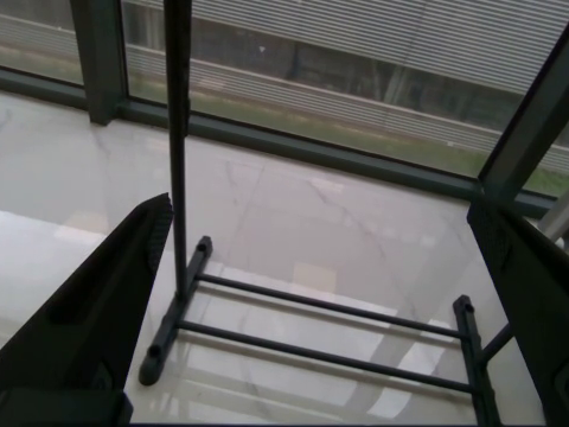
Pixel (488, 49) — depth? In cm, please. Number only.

124.4

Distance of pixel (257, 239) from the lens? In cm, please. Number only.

115.9

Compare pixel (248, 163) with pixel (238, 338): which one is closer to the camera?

pixel (238, 338)

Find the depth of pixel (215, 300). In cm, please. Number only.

96.6

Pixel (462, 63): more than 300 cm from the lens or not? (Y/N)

N.

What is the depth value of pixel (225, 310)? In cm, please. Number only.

95.1

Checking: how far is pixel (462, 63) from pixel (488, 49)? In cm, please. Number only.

8.3

